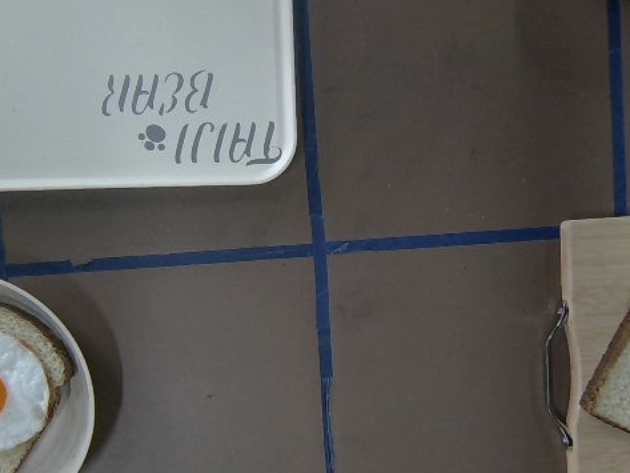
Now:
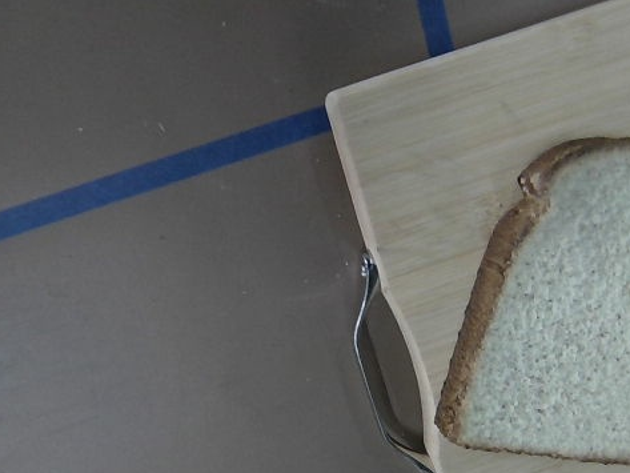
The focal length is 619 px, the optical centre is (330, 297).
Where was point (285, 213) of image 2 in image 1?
[527, 272]
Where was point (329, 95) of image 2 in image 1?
[565, 221]
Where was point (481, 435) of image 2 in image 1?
[606, 412]
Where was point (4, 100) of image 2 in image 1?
[419, 189]
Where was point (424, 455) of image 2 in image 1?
[565, 425]
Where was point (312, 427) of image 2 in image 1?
[508, 391]
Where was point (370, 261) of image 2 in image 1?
[565, 306]
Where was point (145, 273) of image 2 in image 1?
[451, 284]
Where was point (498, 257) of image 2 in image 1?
out of view
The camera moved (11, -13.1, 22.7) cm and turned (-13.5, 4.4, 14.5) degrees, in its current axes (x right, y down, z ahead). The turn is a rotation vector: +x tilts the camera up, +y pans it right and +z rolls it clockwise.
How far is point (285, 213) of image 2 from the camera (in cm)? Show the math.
In image 1: (527, 272)
Lens distortion: small
Without the rotation = (527, 272) rotated by (13.5, -4.4, -14.5) degrees = (453, 80)
Parallax in x = 453 - 285 = 168 px
Pixels from centre = 453 - 330 = 123 px
Depth = (focal length * move right - pixels from centre * move ahead) / parallax = (619 * 11 - 123 * 22.7) / 168 = (6809 - 2792.1) / 168 = 4016.9 / 168 = 23.9 cm
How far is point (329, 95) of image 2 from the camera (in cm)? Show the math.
In image 1: (565, 221)
Lens distortion: small
Without the rotation = (565, 221) rotated by (13.5, -4.4, -14.5) degrees = (480, 16)
Parallax in x = 480 - 329 = 151 px
Pixels from centre = 480 - 330 = 150 px
Depth = (focal length * move right - pixels from centre * move ahead) / parallax = (619 * 11 - 150 * 22.7) / 151 = (6809 - 3405) / 151 = 3404 / 151 = 22.5 cm
